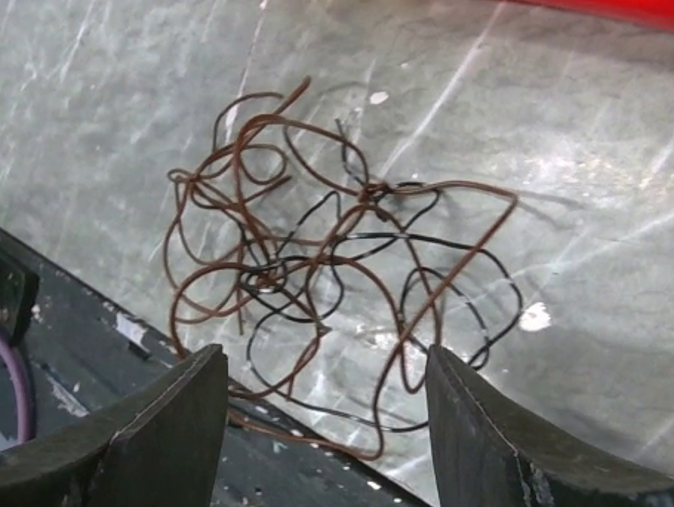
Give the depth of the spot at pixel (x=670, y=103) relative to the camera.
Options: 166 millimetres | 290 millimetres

166 millimetres

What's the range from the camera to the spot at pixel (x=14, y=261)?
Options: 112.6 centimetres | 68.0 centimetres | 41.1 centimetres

41.1 centimetres

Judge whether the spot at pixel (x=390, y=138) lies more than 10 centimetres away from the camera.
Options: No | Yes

Yes

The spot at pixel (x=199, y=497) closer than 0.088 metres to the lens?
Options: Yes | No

No

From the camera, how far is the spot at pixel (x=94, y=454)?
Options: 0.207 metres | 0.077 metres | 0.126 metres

0.077 metres

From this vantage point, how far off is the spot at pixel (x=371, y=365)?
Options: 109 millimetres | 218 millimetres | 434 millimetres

218 millimetres

